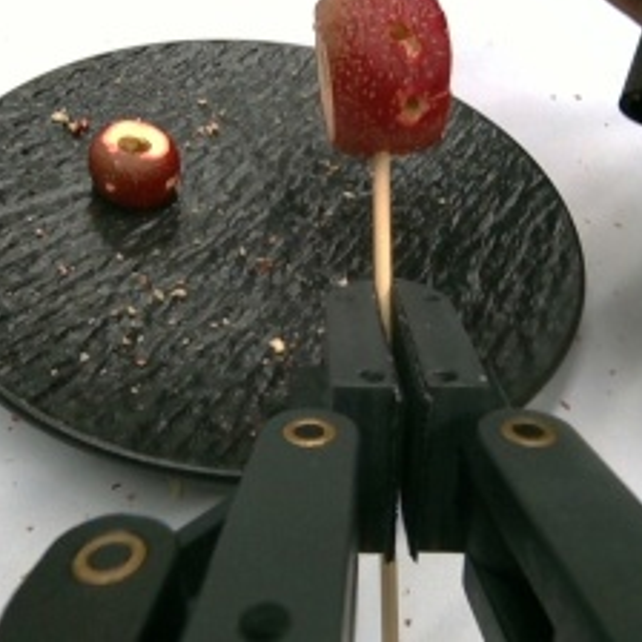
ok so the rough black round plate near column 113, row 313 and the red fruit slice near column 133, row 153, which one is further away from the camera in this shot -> Of the rough black round plate near column 113, row 313 and the red fruit slice near column 133, row 153, the camera is farther from the red fruit slice.
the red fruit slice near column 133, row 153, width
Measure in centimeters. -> In reality, the red fruit slice near column 133, row 153 is 2.8 cm wide.
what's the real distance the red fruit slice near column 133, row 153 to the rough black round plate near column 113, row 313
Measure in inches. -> The Euclidean distance from the red fruit slice near column 133, row 153 to the rough black round plate near column 113, row 313 measures 2.3 in.
